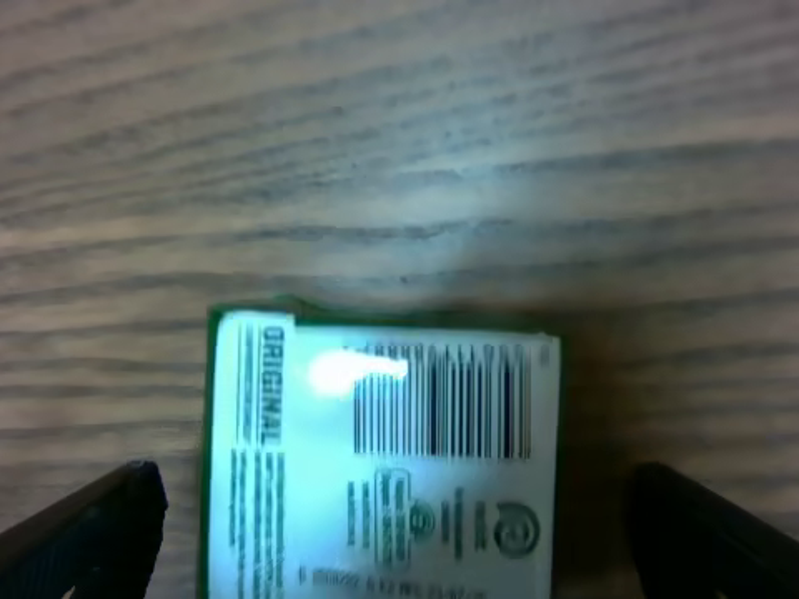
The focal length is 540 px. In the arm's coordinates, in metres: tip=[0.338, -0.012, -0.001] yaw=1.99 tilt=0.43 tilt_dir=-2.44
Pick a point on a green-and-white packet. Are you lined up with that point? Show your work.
Green-and-white packet: pixel (380, 466)
Spot straight below the gripper: (386, 495)
Gap right in the image: about 0.002 m
Gap up in the image: about 0.011 m
Image right, in the arm's axes = (cos(yaw), sin(yaw)) = (cos(1.99), sin(1.99)) = (-0.407, 0.913)
Image up, in the arm's axes = (-sin(yaw), cos(yaw)) = (-0.913, -0.407)
Move = gap right * image right + gap up * image up = 0.002 * (-0.407, 0.913) + 0.011 * (-0.913, -0.407) = (-0.011, -0.003) m
Goal = tip + move = (0.338, -0.012) + (-0.011, -0.003) = (0.327, -0.015) m
Length of the move = sqrt((-0.011)^2 + (-0.003)^2) = 0.011 m
Lined up (within 0.02 m)? 0.011 < 0.02, so yes
